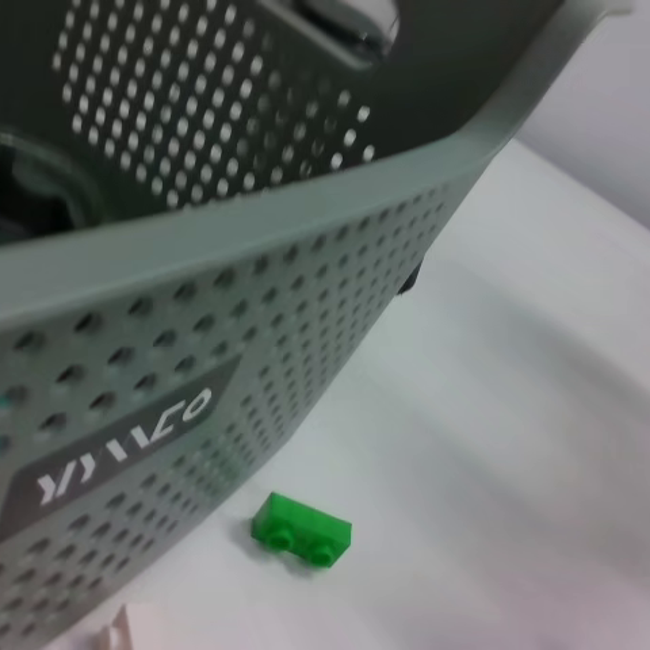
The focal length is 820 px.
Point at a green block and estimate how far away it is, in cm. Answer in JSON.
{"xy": [286, 524], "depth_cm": 28.3}
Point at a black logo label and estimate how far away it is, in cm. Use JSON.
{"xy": [60, 477], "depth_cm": 14.2}
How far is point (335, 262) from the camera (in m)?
0.179
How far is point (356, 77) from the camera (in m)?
0.302
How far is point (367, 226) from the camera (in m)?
0.181
